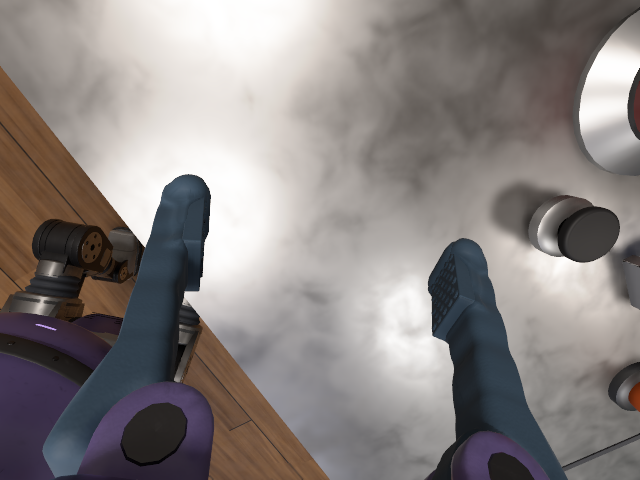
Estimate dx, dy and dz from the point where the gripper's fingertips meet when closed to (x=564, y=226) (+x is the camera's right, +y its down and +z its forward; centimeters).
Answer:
(24.8, -1.2, 18.1)

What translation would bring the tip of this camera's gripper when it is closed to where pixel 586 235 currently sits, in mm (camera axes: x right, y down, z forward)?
(268, -2, 178)

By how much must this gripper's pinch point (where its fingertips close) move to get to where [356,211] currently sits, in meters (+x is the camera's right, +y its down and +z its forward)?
(0.037, -0.029, 0.204)

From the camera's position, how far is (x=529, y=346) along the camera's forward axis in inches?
16.52

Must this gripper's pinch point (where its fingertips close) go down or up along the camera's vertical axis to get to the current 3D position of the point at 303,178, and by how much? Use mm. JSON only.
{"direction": "up", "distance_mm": 62}

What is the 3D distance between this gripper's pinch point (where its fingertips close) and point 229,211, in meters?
0.22

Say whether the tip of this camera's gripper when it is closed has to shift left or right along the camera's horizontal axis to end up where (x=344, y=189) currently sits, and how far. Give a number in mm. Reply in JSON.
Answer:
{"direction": "right", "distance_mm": 23}

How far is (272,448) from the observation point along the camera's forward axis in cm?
158.8

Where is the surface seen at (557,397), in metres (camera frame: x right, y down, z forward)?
(0.351, 0.233, 0.454)

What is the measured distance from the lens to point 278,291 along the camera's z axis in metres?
0.36

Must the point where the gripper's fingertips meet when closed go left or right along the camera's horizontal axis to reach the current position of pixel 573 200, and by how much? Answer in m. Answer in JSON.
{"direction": "right", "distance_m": 0.271}

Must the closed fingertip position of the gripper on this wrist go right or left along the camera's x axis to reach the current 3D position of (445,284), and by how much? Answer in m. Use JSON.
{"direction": "right", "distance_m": 0.045}

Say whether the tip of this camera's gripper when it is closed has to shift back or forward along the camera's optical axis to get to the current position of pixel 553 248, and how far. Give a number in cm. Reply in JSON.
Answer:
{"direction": "forward", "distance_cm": 21.2}

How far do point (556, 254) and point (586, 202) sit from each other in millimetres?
63

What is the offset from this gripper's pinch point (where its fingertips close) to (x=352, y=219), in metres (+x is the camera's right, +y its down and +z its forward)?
(0.032, -0.021, 0.206)

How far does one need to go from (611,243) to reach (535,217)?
7.2 centimetres

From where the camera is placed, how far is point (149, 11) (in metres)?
0.27

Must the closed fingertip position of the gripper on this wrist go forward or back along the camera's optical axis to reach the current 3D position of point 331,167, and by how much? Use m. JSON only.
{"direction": "forward", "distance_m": 0.186}

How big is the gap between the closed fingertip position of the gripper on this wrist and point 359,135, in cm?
21.0

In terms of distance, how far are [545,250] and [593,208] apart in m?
0.06
